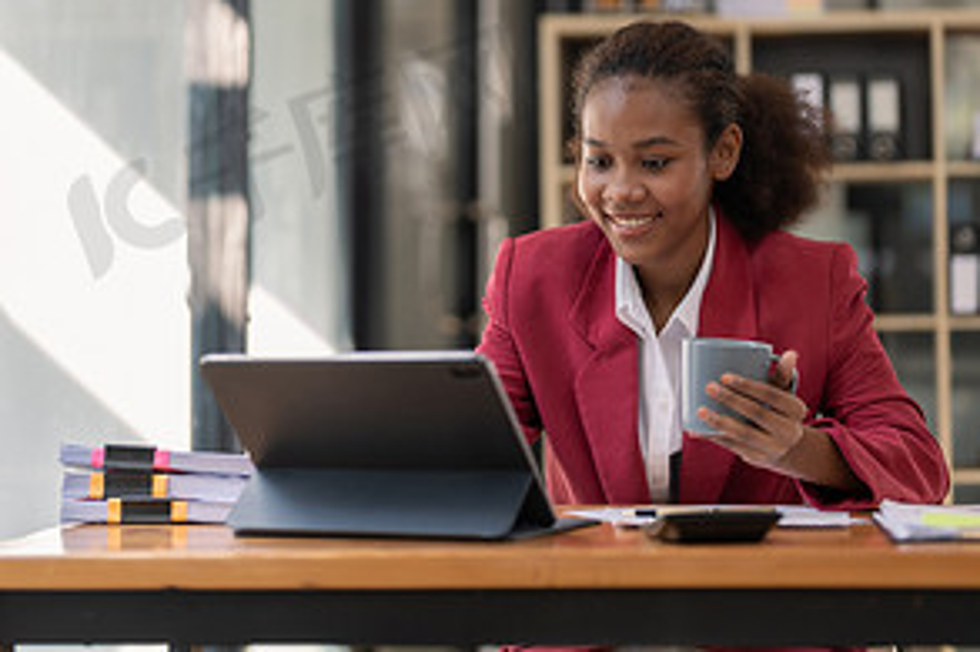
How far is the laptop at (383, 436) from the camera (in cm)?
179.3
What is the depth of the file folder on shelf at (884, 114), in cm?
519.1
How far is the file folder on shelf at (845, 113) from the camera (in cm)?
520.7
